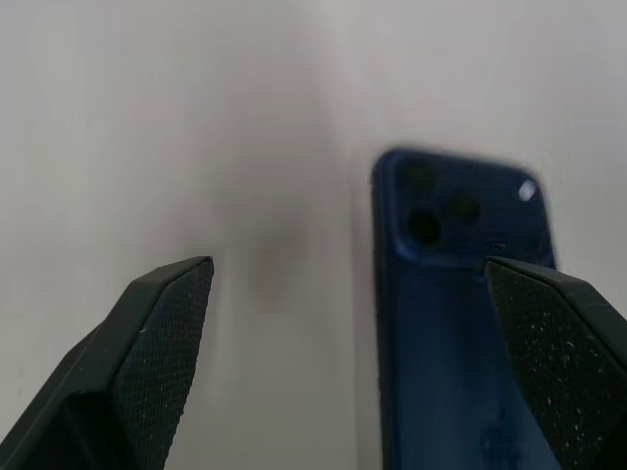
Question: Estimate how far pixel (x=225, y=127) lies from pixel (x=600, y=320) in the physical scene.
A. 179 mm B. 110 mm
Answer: B

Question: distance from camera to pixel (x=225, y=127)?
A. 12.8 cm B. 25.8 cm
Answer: A

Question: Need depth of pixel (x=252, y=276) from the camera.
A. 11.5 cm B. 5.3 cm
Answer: A

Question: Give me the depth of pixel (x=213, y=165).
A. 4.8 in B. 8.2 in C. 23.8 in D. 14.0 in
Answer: A

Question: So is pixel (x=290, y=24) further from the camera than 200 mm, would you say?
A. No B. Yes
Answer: A

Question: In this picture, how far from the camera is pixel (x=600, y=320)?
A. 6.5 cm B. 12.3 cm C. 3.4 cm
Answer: A

